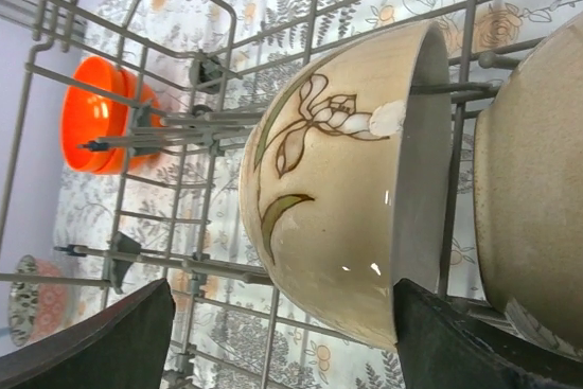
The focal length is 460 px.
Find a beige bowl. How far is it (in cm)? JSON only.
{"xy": [346, 163], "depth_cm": 12.5}
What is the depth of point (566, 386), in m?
0.06
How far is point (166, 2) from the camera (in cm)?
52.3
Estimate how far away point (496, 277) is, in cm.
11.0
